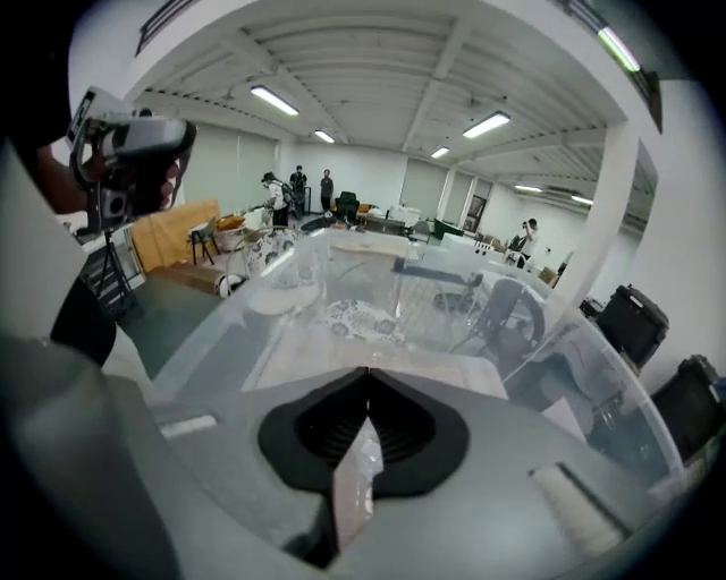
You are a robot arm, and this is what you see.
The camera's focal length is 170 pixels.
the spot at pixel (518, 337) depth value (feet): 0.9
the spot at pixel (226, 225) vs the spot at pixel (382, 129) nearer camera: spot at pixel (226, 225)
nearer the camera, the spot at pixel (228, 213) or the spot at pixel (284, 136): spot at pixel (228, 213)
camera-to-spot at pixel (267, 141) distance (feet): 12.3
